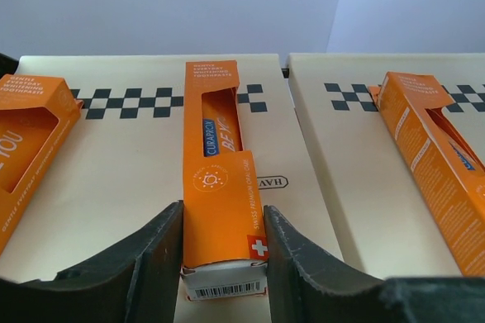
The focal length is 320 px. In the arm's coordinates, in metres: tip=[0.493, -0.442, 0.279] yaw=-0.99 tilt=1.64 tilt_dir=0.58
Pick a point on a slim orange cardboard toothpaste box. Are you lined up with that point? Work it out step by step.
Slim orange cardboard toothpaste box: at (225, 239)
Spot straight below the gripper: (224, 213)
Offset right in the picture ≈ 0.001 m
Offset up in the picture ≈ -0.020 m
Picture right, in the arm's axes = (cos(yaw), sin(yaw)) = (cos(-0.99), sin(-0.99)) = (0.549, -0.836)
Picture up, in the arm's axes = (-sin(yaw), cos(yaw)) = (0.836, 0.549)
Move = offset right · picture right + offset up · picture up = 0.001 · (0.549, -0.836) + (-0.020) · (0.836, 0.549) = (-0.016, -0.012) m
Target = tip + move = (0.493, -0.442) + (-0.016, -0.012) = (0.477, -0.454) m
Distance to move = √((-0.016)² + (-0.012)²) = 0.02000 m
Lined up (within 0.02 m)? 0.02000 ≥ 0.02, so no
